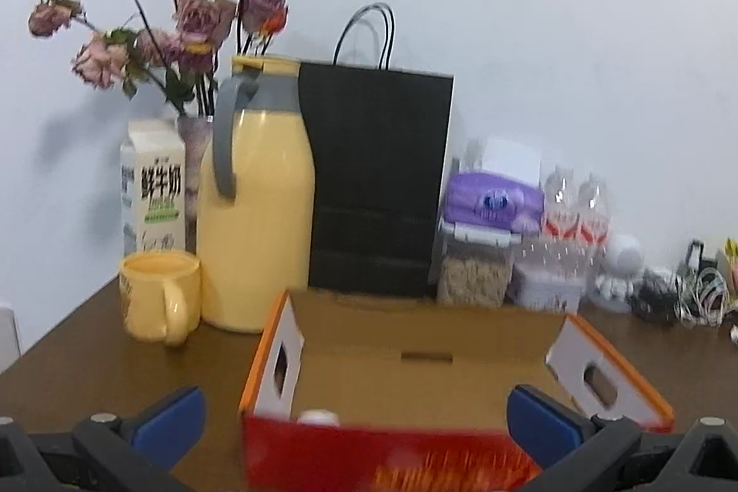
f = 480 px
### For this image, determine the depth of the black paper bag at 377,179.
64.1 centimeters

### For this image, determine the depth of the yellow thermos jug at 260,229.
51.1 centimeters

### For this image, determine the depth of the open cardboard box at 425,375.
49.1 centimeters

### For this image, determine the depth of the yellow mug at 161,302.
47.4 centimeters

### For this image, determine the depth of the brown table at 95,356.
44.1 centimeters

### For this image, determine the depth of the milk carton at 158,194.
57.9 centimeters

